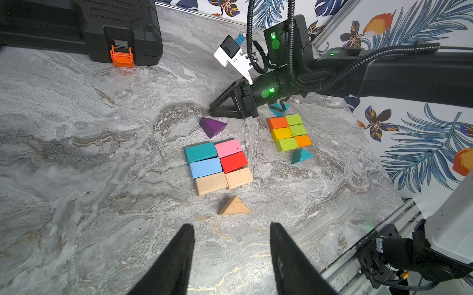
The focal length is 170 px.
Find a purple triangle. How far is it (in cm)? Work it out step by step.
Location: (212, 126)
Endpoints: (200, 125), (221, 131)
Apparent size = √((221 - 200)² + (131 - 125)²) = 22 px
Physical size ≈ 4.9 cm
Distance from the camera = focal length · physical size / apparent size = 170 · 4.9 / 22 = 37.9 cm
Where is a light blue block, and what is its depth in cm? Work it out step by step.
Location: (202, 168)
Endpoints: (191, 171), (220, 163)
Apparent size = √((220 - 191)² + (171 - 163)²) = 30 px
Physical size ≈ 6.0 cm
Distance from the camera = focal length · physical size / apparent size = 170 · 6.0 / 30 = 34.0 cm
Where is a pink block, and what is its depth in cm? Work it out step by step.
Location: (229, 148)
Endpoints: (216, 151), (240, 144)
Apparent size = √((240 - 216)² + (151 - 144)²) = 25 px
Physical size ≈ 5.7 cm
Distance from the camera = focal length · physical size / apparent size = 170 · 5.7 / 25 = 38.8 cm
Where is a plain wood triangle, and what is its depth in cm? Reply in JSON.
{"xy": [234, 207], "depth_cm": 31.0}
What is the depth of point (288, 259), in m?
0.070
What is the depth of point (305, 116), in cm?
53.2
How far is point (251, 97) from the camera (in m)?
0.331
